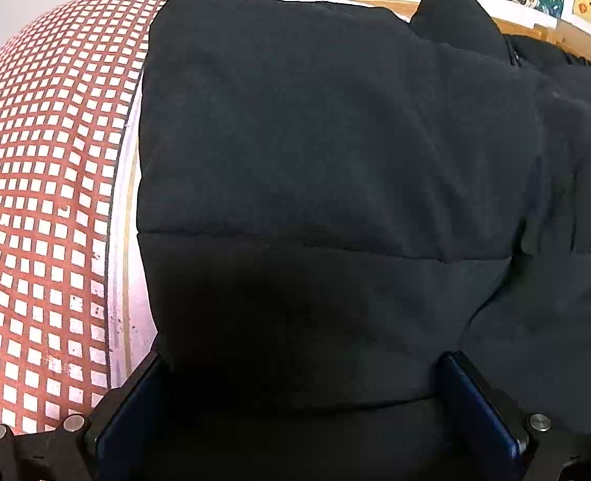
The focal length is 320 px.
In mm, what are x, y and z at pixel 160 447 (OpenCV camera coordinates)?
(-48, 71, 87)

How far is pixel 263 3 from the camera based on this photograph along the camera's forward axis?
128 millimetres

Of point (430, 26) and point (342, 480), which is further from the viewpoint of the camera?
point (430, 26)

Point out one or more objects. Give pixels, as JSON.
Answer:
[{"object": "red-and-white checked quilt", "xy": [16, 214]}]

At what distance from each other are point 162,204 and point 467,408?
0.394ft

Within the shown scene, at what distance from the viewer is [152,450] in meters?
0.08

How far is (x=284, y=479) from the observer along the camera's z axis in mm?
84

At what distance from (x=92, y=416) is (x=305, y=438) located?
0.224ft

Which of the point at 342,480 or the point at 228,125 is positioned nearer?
the point at 342,480

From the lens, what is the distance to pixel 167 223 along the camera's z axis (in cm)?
10.3

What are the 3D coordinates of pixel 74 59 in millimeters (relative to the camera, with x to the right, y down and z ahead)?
(-140, -117, 141)

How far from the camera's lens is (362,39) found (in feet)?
0.40

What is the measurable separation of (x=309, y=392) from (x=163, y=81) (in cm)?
13.6

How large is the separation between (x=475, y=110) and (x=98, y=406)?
0.581 feet

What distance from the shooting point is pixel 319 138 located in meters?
0.11

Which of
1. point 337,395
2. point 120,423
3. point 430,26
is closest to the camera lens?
point 120,423

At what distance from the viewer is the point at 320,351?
98 mm

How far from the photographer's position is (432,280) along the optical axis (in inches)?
3.97
